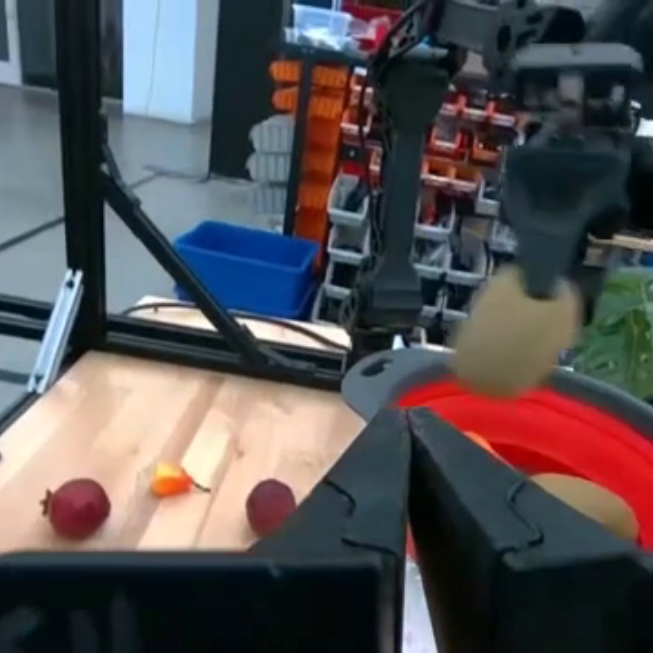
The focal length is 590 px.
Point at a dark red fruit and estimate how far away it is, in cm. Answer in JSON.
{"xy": [77, 506], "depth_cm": 47.4}
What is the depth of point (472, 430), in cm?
40.2
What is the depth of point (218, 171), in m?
4.809
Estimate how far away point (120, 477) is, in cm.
55.8
